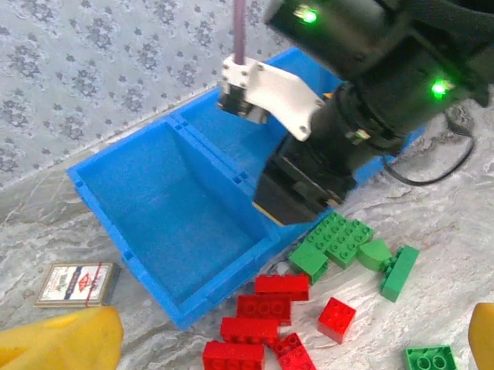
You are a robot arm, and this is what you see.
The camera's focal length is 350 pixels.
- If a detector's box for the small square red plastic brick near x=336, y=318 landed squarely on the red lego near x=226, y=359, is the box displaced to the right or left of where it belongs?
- left
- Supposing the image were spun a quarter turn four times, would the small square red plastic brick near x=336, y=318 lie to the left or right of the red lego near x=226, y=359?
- right
